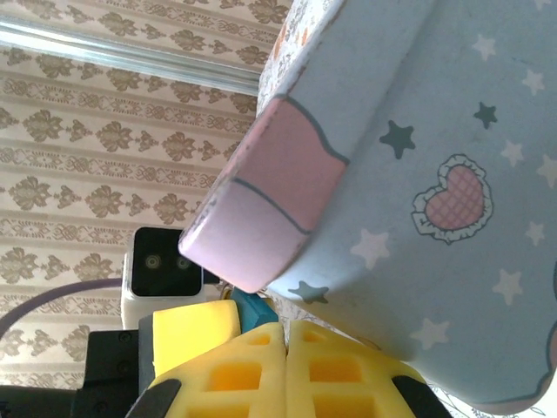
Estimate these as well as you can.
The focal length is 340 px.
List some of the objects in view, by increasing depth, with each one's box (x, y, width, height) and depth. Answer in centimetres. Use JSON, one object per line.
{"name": "teal plastic block", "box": [231, 288, 47, 46], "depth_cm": 11.6}
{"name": "white camera", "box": [121, 226, 97, 103], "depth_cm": 19.4}

